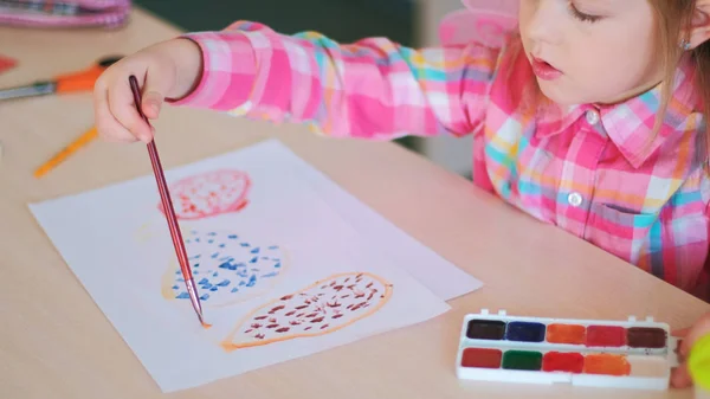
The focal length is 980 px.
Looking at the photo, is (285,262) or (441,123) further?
(441,123)

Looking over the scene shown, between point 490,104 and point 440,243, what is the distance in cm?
20

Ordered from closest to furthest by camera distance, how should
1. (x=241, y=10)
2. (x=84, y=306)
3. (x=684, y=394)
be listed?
(x=684, y=394)
(x=84, y=306)
(x=241, y=10)

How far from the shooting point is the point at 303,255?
0.85 meters

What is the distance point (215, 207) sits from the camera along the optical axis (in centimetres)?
93

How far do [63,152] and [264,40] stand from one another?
258 mm

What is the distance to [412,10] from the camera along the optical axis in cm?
300

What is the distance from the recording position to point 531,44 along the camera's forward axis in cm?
84

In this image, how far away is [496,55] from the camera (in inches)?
40.7

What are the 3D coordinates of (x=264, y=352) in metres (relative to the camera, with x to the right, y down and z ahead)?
(-0.07, 0.11, 0.73)

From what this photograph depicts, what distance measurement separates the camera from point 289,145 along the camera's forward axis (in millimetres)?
1043

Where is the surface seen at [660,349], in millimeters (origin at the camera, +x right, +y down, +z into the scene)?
(217, 106, 691)

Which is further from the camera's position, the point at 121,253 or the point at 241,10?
the point at 241,10

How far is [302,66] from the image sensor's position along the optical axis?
3.21ft

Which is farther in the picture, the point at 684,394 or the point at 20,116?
the point at 20,116

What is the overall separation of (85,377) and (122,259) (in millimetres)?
166

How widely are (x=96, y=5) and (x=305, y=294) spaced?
2.31 ft

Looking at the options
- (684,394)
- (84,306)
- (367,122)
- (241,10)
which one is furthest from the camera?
(241,10)

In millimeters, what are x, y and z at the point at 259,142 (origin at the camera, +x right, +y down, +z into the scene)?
(-102, -61, 1048)

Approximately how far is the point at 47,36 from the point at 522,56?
67cm

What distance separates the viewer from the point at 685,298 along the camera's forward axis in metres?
0.77

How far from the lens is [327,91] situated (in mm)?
1003
